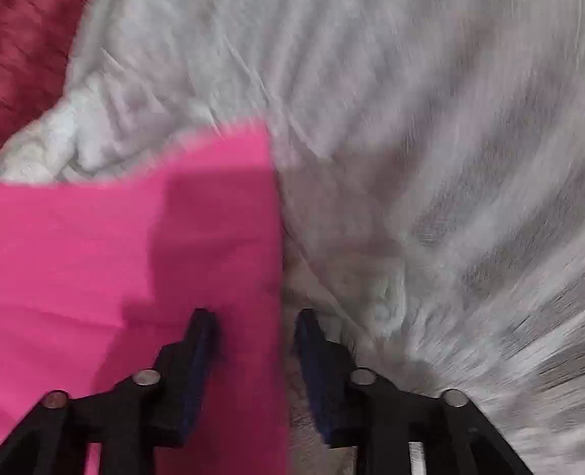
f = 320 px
(1) Range to the spot at pixel 128,111?
Solution: 16.0 centimetres
(2) So how far away from us is the spot at pixel 125,23 in this picture?
Solution: 13.2 centimetres
(3) Which is closer to where the photo was taken from, the spot at pixel 283,76 or the spot at pixel 337,9?
Solution: The spot at pixel 337,9
(4) Checking: how far is the white bedspread located at 458,135 from my camera right now?
Solution: 6.8 centimetres
